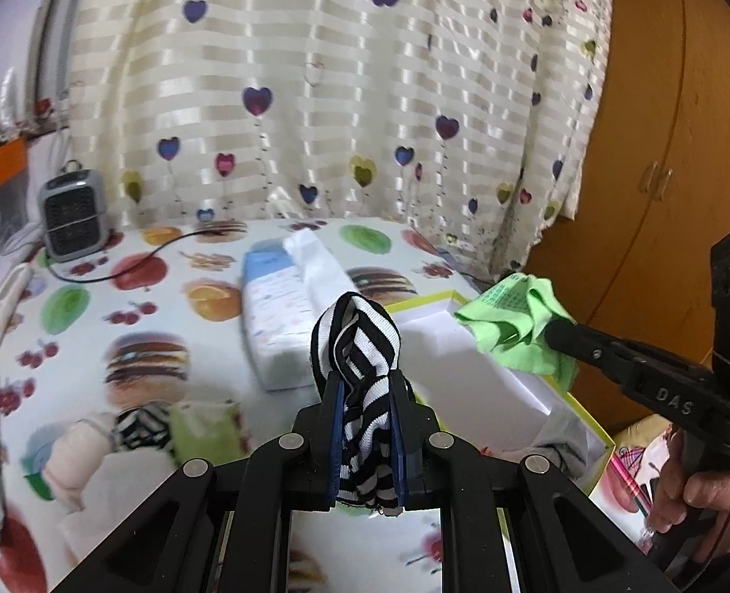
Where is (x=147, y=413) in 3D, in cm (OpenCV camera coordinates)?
(-14.2, 7.6, 15.9)

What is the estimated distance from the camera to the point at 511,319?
0.562 feet

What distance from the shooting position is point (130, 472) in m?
0.12

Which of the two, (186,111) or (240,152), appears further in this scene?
(240,152)

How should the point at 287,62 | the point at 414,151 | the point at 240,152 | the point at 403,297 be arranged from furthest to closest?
the point at 414,151, the point at 240,152, the point at 287,62, the point at 403,297

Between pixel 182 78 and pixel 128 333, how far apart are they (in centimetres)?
45.4

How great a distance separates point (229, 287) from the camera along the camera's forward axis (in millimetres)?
361

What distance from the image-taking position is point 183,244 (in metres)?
0.42

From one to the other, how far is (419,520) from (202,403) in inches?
6.90

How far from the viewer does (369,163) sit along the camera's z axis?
0.67m

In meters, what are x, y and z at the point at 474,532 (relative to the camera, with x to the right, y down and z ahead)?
(0.021, 0.045, 0.045)

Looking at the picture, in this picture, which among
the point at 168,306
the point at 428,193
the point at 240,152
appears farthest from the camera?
the point at 428,193

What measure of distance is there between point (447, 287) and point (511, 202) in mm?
648

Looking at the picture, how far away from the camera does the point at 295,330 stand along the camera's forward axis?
23.4 centimetres

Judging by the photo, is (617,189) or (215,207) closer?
(215,207)

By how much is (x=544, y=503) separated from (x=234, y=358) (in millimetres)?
281

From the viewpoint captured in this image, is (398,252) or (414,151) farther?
(414,151)

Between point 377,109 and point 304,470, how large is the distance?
680 millimetres

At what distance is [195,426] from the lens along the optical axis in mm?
159

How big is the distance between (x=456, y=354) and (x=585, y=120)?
0.88m

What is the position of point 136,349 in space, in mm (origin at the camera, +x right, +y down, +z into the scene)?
(-230, 53, 251)

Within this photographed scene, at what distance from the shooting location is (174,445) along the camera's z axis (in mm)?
150

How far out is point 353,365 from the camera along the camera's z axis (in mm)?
115
